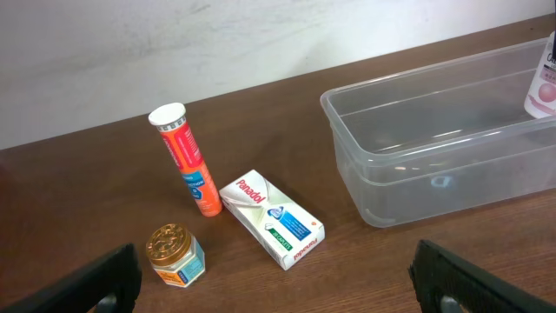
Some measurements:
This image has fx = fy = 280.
If the robot was trying to centre the slim orange tube, did its aim overshoot to the right?
yes
If the camera were rotated 180 degrees about its viewing axis, would the slim orange tube appear to the left of the gripper?
no
